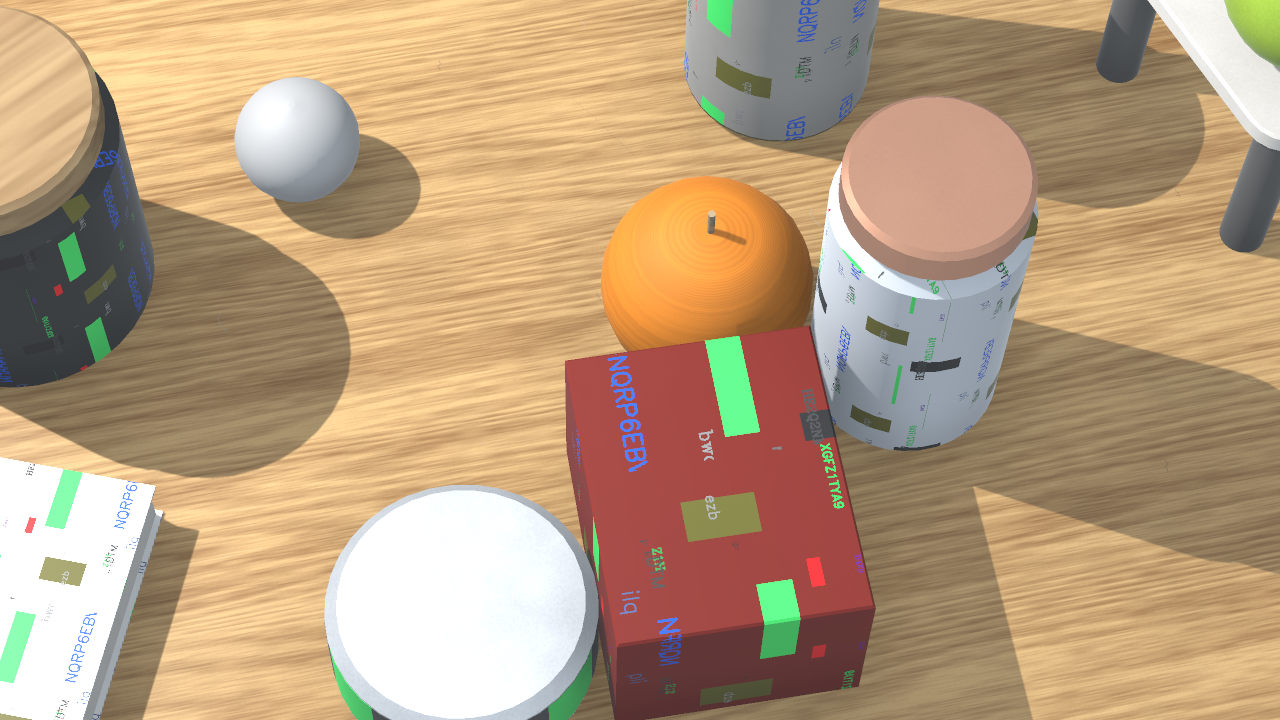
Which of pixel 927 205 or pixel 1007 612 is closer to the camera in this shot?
pixel 927 205

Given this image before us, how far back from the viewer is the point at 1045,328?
0.952 m

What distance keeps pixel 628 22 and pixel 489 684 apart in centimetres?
27.8

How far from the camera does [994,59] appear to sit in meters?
1.006

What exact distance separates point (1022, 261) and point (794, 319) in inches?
3.64

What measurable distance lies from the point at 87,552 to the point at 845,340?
0.249 metres

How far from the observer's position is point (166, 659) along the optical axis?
888mm

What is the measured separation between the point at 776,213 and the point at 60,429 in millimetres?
248

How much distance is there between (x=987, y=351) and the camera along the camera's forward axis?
87.8 centimetres

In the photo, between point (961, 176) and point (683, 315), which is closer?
point (961, 176)

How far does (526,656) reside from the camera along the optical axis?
852 millimetres

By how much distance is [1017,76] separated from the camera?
100.2 cm

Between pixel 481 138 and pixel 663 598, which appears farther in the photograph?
pixel 481 138

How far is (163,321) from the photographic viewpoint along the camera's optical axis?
948mm

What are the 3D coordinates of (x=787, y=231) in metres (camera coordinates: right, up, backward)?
(0.048, 0.042, -0.904)

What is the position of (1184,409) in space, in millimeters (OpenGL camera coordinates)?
(183, -17, -937)

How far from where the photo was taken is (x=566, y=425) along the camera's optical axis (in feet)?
2.977
